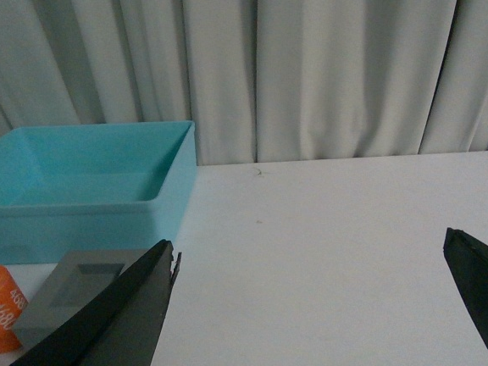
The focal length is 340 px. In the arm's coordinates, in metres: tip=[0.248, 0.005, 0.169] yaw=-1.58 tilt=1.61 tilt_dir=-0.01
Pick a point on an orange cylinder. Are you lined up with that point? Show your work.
Orange cylinder: pixel (10, 298)
Where the gripper would land if lowered vertically: below the image
Gap right in the image ≈ -0.275 m
Gap up in the image ≈ 0.156 m
Image right, in the arm's axes = (cos(yaw), sin(yaw)) = (cos(-1.58), sin(-1.58)) = (-0.009, -1.000)
Image up, in the arm's axes = (-sin(yaw), cos(yaw)) = (1.000, -0.009)
Move = gap right · image right + gap up · image up = -0.275 · (-0.009, -1.000) + 0.156 · (1.000, -0.009) = (0.158, 0.274) m
Target = tip + move = (0.248, 0.005) + (0.158, 0.274) = (0.406, 0.279) m
Length of the move = √(0.158² + 0.274²) = 0.316 m
Lined up (within 0.02 m)? 0.316 ≥ 0.02, so no
